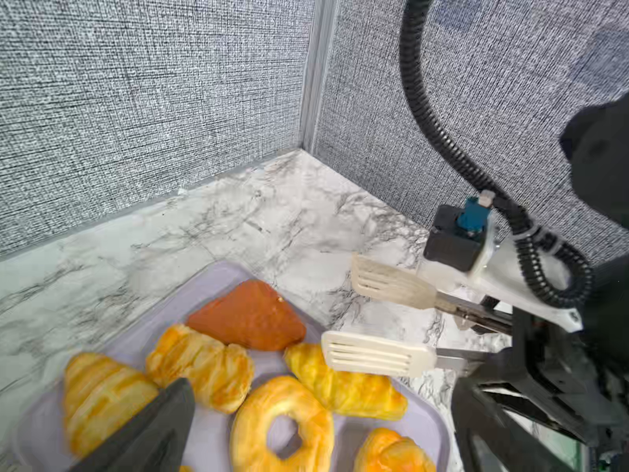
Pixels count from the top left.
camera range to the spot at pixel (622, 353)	0.14 m
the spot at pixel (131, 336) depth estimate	0.32 m
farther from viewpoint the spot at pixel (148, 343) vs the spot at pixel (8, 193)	the spot at pixel (8, 193)
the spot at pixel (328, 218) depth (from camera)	0.55 m
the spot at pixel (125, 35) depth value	0.38 m
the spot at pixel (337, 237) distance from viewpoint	0.51 m
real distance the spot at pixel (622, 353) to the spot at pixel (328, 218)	0.44 m
